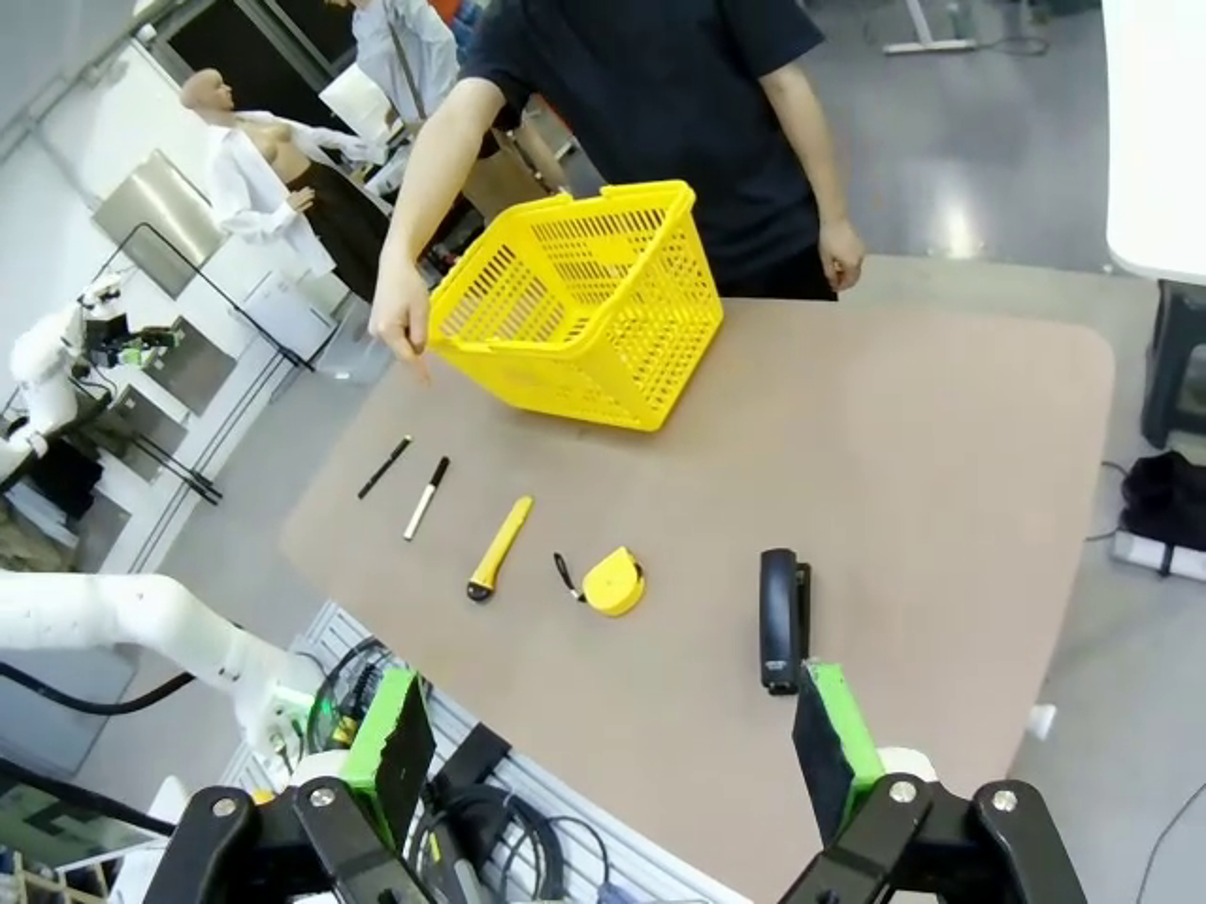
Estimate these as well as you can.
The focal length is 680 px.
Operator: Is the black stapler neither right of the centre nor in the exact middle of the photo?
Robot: no
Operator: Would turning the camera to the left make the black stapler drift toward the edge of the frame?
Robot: yes
